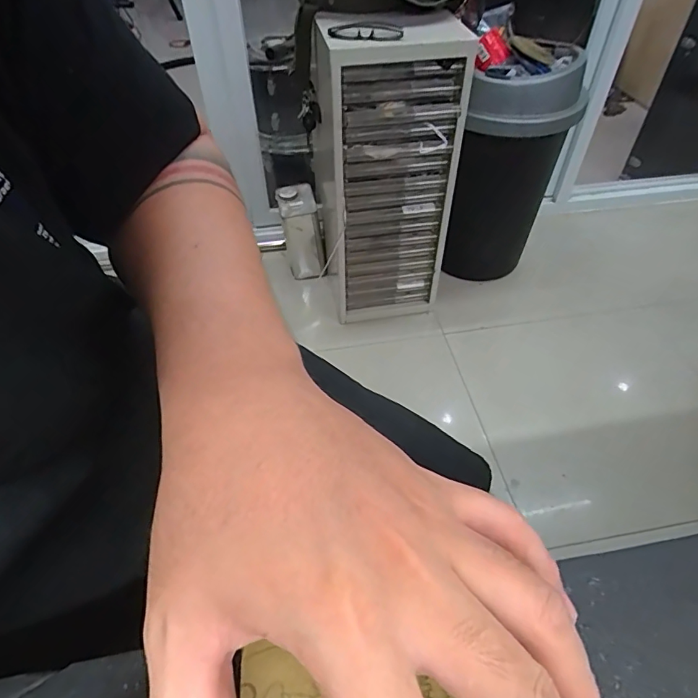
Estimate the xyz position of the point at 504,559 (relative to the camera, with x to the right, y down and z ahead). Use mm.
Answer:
(52, 71, 162)

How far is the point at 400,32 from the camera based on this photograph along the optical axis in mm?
913

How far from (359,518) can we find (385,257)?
1.163m

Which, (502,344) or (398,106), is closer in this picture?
(398,106)

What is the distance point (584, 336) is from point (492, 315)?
25.0 centimetres

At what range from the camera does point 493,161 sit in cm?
115.7

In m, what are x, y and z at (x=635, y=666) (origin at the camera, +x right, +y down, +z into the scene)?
(0.118, 0.131, 0.199)

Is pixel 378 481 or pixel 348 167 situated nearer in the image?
pixel 378 481

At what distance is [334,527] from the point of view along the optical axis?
0.146m

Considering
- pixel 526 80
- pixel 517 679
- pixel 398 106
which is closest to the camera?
pixel 517 679

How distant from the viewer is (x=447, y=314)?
1436 mm

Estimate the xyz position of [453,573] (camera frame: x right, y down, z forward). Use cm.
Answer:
(3.3, 7.1, 15.3)

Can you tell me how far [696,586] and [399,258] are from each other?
111.8cm

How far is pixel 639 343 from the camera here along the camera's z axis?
1279 millimetres

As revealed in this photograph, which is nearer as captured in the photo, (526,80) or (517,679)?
(517,679)

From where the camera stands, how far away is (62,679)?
19.9cm

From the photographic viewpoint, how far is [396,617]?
13.5cm

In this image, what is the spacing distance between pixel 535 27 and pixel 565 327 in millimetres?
760

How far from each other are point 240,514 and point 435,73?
99.7cm

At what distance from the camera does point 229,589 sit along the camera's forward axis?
14.1 cm

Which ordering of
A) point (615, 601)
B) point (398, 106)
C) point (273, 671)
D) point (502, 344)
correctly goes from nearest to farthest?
1. point (273, 671)
2. point (615, 601)
3. point (398, 106)
4. point (502, 344)

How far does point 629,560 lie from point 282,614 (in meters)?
0.180

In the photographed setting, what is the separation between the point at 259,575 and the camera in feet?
0.455
